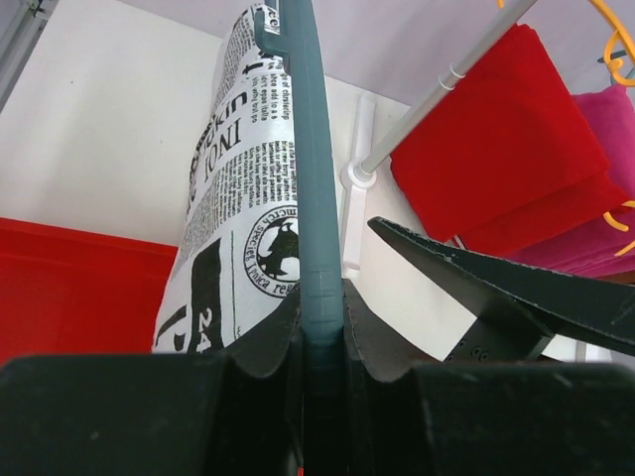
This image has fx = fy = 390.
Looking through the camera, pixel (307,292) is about 10 centimeters away.
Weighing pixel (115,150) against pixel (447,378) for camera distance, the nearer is pixel (447,378).
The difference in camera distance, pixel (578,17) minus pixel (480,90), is 8 centimeters.
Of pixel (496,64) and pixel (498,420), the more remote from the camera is pixel (496,64).
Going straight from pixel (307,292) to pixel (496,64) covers 50 centimeters.
